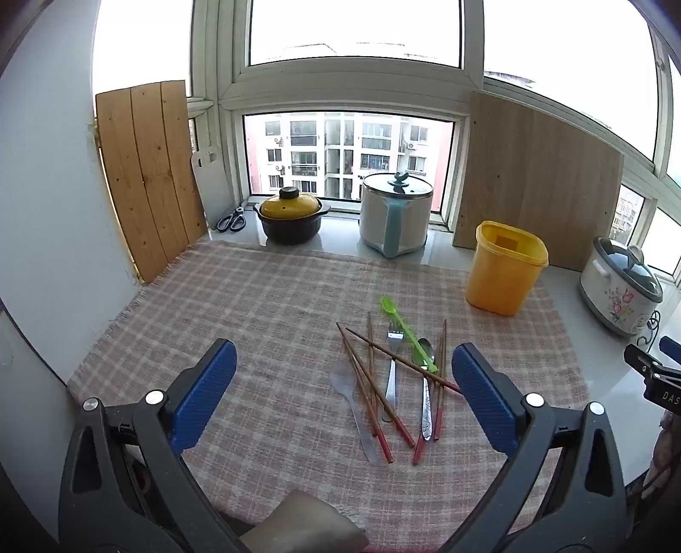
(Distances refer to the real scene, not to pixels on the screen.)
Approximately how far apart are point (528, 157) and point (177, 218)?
0.90 meters

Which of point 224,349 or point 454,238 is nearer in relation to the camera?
point 224,349

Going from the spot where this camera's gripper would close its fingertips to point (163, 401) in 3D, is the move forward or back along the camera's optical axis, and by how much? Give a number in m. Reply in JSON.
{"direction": "back", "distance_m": 0.068}

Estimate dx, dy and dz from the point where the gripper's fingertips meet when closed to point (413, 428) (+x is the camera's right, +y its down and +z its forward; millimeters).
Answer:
(92, 169, 151)

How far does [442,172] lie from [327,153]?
340mm

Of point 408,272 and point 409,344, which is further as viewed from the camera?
point 408,272

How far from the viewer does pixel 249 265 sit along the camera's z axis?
556 mm

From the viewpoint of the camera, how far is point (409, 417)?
294 millimetres

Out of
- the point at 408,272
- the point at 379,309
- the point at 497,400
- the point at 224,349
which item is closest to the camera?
the point at 497,400

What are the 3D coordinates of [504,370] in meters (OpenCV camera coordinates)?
(0.261, 0.164, 0.341)

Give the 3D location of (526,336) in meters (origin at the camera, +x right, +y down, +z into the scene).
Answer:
(0.347, 0.128, 0.392)

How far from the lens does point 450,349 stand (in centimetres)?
38.5

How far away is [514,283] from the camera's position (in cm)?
38.9

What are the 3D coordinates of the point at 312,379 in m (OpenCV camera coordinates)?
(-0.042, 0.156, 0.344)

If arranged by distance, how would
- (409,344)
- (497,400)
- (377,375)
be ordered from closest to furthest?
1. (497,400)
2. (377,375)
3. (409,344)

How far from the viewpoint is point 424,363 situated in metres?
0.35

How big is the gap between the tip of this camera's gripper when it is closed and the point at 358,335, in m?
0.28

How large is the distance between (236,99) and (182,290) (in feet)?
1.80

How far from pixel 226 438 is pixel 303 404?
11.6cm

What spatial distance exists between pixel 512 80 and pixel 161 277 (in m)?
1.05

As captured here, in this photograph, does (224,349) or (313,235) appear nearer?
(224,349)

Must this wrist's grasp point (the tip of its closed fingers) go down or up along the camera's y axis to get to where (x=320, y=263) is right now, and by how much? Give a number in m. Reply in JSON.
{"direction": "up", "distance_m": 0.045}

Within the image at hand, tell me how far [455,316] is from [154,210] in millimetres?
676

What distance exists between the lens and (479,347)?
382 millimetres

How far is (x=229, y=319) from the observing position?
0.43 metres

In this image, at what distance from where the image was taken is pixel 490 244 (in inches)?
15.01

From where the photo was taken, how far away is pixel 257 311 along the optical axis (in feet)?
1.47
